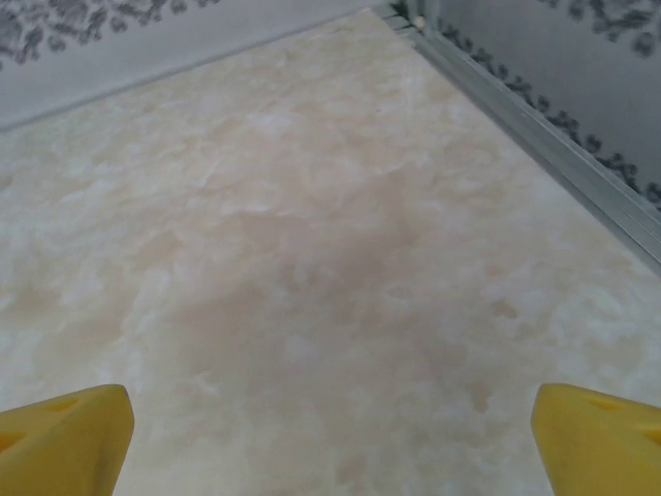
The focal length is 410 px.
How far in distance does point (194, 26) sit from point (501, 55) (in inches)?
12.04

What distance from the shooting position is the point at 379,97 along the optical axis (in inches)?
13.07

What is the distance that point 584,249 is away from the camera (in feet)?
0.74

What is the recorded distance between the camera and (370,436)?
0.18 m

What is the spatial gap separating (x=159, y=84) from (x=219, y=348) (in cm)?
29.6

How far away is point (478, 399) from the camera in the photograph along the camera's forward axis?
0.613 feet

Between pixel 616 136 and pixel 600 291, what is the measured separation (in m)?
0.15

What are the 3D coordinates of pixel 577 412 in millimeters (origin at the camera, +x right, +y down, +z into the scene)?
(48, 31, 78)

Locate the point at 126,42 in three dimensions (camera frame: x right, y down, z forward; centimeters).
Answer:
(-20.4, -20.9, 40.1)

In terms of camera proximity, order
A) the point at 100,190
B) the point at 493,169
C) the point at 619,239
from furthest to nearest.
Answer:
the point at 100,190 > the point at 493,169 > the point at 619,239

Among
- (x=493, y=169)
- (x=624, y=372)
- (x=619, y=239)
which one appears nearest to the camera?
(x=624, y=372)

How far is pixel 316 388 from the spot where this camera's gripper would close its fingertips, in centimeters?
11.2

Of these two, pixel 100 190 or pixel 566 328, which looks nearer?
pixel 566 328

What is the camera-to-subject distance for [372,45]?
381 mm

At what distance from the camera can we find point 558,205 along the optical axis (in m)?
0.24

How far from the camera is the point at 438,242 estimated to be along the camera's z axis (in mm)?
241

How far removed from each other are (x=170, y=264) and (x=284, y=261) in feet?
0.25

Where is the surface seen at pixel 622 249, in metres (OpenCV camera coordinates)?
(0.160, -0.002, 0.221)

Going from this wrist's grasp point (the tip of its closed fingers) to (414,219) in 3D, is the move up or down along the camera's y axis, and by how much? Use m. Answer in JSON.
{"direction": "up", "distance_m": 0.056}

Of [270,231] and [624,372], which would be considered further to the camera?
[270,231]

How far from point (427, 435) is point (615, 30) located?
0.29 metres

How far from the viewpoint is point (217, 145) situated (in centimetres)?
32.5

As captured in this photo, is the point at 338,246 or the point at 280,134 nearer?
the point at 338,246

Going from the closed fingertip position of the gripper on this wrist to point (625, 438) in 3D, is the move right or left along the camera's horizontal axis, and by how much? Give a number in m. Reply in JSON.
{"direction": "right", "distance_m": 0.048}

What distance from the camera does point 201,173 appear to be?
1.007 feet

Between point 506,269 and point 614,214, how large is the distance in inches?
3.14

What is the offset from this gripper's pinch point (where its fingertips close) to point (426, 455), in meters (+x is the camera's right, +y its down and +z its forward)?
(0.041, 0.053, 0.083)
